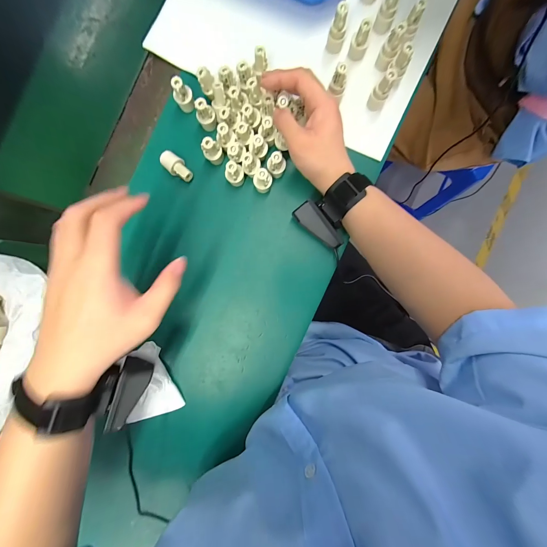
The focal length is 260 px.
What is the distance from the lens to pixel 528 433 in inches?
5.67

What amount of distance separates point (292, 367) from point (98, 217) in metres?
0.304

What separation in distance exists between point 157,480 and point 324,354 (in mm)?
279

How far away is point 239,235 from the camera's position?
0.357 metres

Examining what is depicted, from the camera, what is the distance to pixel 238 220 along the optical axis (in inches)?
13.99

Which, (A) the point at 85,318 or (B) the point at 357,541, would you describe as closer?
(B) the point at 357,541

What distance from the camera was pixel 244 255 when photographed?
358mm

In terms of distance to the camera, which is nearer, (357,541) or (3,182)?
(357,541)

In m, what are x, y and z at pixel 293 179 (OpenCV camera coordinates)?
(0.027, -0.128, 0.347)

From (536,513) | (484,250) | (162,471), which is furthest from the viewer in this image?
(484,250)

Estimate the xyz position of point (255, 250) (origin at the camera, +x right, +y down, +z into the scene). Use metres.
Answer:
(-0.025, -0.032, 0.359)

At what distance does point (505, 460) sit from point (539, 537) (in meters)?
0.030

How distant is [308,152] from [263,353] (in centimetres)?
25.8

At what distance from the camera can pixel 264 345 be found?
351mm

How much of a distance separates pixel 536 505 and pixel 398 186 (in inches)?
42.64

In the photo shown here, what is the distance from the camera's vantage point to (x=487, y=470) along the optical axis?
0.476ft

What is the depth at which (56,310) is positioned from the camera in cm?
19.3

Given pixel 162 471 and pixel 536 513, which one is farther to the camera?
pixel 162 471

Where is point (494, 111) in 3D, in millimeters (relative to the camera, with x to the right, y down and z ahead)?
(419, -306, 485)

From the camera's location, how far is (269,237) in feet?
1.171

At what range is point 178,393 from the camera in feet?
1.133

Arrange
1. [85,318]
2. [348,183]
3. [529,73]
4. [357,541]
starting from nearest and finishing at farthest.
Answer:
[357,541] → [85,318] → [348,183] → [529,73]

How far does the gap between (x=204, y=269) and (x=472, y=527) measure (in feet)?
1.070
